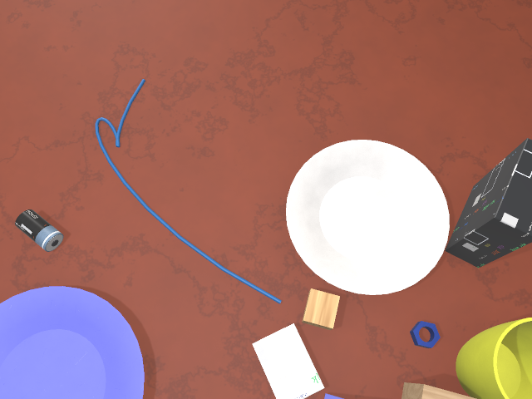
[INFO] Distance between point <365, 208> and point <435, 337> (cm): 16.4 cm
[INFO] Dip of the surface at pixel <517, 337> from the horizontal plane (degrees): 83 deg
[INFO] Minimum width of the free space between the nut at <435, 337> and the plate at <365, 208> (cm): 3.9 cm
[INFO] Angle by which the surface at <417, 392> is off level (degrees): 90 deg
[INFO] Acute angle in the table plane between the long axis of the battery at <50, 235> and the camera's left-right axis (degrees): 37 deg
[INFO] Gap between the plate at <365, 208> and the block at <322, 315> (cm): 0.8 cm
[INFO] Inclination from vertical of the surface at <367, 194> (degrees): 90 deg
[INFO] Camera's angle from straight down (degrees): 20 deg
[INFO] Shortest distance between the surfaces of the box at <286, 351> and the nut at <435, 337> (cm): 11.1 cm
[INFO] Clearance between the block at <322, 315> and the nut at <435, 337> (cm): 8.5 cm
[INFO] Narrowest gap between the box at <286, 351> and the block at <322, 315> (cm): 1.0 cm
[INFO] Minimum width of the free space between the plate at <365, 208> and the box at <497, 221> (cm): 0.6 cm
